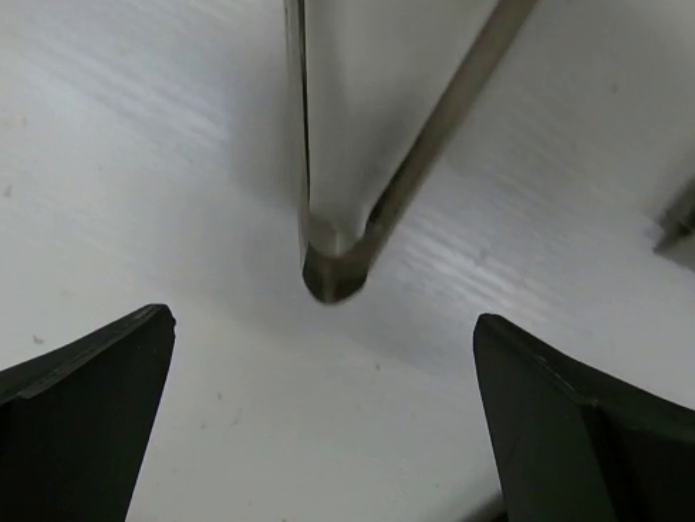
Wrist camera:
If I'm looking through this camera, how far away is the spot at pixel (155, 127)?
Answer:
Depth: 165 mm.
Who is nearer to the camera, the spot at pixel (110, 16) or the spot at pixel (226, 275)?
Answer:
The spot at pixel (110, 16), it seems.
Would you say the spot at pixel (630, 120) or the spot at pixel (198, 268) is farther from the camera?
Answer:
the spot at pixel (198, 268)
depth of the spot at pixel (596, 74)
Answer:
Roughly 152 mm from the viewpoint.
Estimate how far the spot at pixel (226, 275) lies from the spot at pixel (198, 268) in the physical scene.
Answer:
I'd say 10 mm.
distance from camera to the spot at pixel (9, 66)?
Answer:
156 mm.
